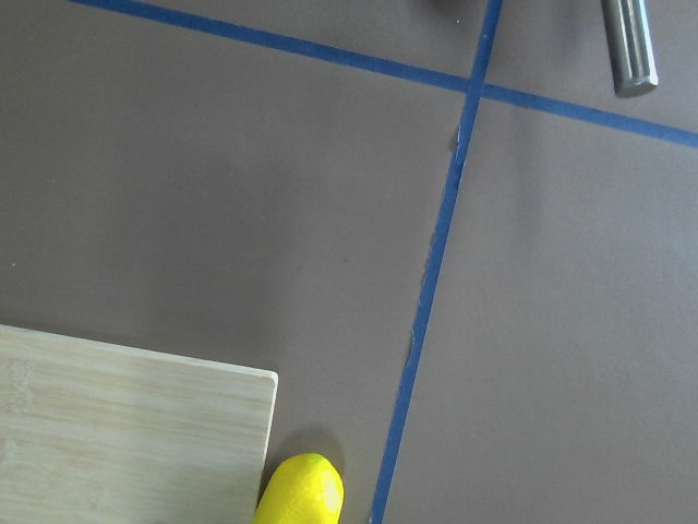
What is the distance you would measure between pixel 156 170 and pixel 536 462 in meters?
0.347

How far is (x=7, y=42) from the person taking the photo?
346 millimetres

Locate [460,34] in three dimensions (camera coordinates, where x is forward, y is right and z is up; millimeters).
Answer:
(353, 77, 158)

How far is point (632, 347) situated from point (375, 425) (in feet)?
0.645

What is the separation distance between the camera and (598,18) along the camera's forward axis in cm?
35.5

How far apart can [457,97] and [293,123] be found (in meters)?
0.117

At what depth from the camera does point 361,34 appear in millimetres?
352

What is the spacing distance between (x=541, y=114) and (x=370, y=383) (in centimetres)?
22.8

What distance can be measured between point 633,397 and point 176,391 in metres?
0.330

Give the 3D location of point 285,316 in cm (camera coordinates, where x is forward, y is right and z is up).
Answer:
(36.2, -4.7, -4.0)

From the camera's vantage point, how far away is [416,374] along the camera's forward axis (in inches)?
14.44

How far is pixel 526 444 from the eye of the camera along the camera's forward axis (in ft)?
1.221

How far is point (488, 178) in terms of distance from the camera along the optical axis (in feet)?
1.180

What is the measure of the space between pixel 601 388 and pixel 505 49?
0.835ft

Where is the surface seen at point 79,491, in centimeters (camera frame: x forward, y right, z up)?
(35.0, -18.9, -16.1)

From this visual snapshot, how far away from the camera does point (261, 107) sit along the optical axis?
35.3cm

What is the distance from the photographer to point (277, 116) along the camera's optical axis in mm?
353

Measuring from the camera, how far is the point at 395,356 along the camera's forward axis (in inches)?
14.38
